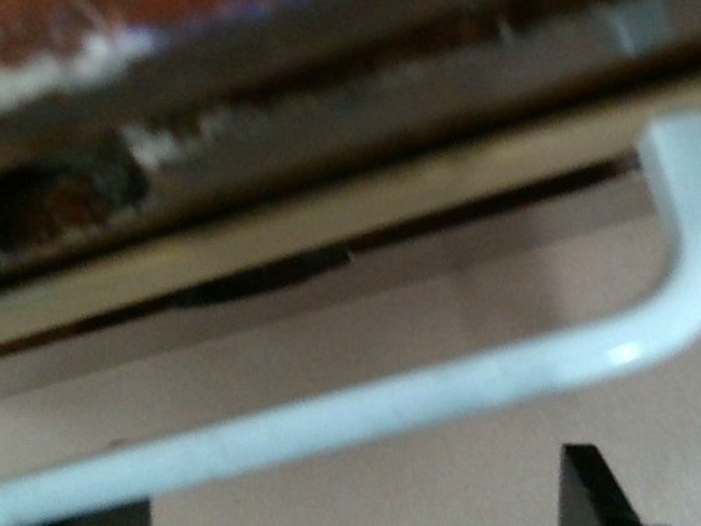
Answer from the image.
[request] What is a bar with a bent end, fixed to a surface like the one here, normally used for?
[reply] Gripping or pulling
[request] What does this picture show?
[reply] A blurry, tilted close-up of a glossy white bar with a curved end in front of a plain pinkish-beige surface, with a pale tan strip and worn, dark brown and reddish material above it, and dark gripper tips at the bottom edge.
[request] Which has the larger distance to the camera, pixel (217, 2) or pixel (687, 150)? Reply in plain English.
[reply] Pixel (687, 150) is deeper.
[request] Let me check the distance from pixel (609, 108) to the point @ (357, 200). Report lengths in millimetres. Reply in plain English.
[reply] ~34 millimeters
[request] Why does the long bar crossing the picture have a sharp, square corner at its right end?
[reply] It doesn't; the bar bends in a smooth, rounded curve at its right end.
[request] I want the depth gap: how far behind the point @ (357, 200) is pixel (573, 247) (millimetres)? Reply in plain English.
[reply] Pixel (573, 247) is farther by 147 millimeters.
